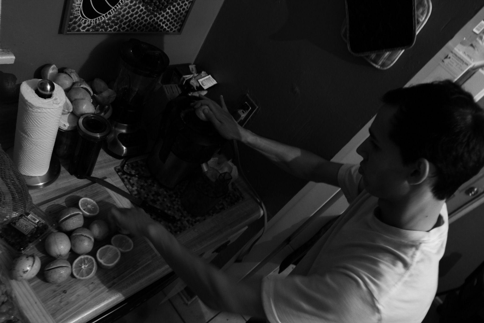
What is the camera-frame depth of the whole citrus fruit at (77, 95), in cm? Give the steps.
Edges: (66, 95), (90, 95)
Physical size across the line of sight: about 8.0 cm
Size in pixels = 90 - 66 = 24 px
Focal length: about 350 px
Depth = focal length * physical size / size in pixels = 350 * 8.0 / 24 = 116.7 cm
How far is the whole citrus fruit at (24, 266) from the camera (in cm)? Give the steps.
Edges: (12, 267), (40, 267)
Physical size across the line of sight: about 7.2 cm
Size in pixels = 40 - 12 = 28 px
Depth = focal length * physical size / size in pixels = 350 * 7.2 / 28 = 90.0 cm
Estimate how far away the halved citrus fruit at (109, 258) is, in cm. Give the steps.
Edges: (95, 256), (120, 256)
Physical size across the line of sight: about 7.4 cm
Size in pixels = 120 - 95 = 25 px
Depth = focal length * physical size / size in pixels = 350 * 7.4 / 25 = 103.6 cm
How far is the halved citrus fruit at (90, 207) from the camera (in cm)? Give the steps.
Edges: (78, 207), (99, 207)
Physical size across the line of sight: about 6.3 cm
Size in pixels = 99 - 78 = 21 px
Depth = focal length * physical size / size in pixels = 350 * 6.3 / 21 = 105.0 cm
